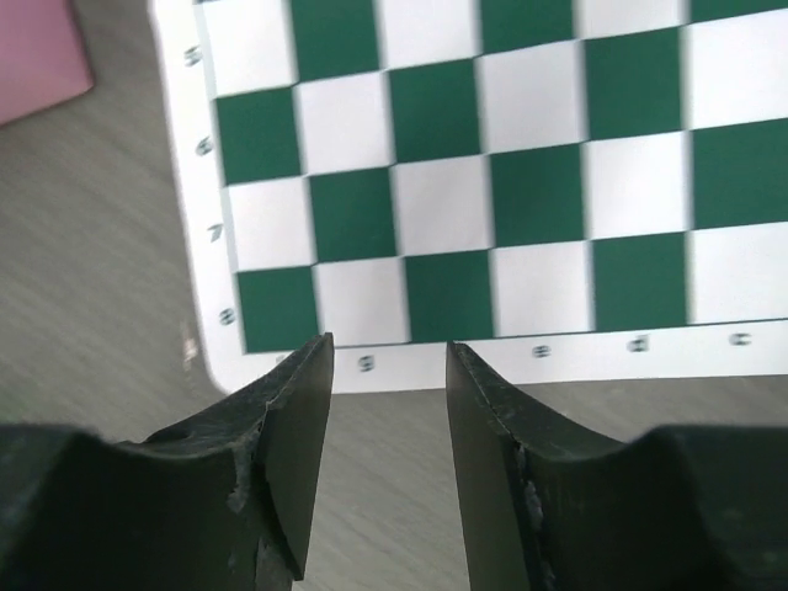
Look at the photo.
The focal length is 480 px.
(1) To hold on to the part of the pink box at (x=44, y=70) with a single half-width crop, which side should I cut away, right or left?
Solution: right
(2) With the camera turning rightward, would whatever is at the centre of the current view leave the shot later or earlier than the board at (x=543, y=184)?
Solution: earlier
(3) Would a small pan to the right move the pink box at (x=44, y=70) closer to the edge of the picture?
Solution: yes
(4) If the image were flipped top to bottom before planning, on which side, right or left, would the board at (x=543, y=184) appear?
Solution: right
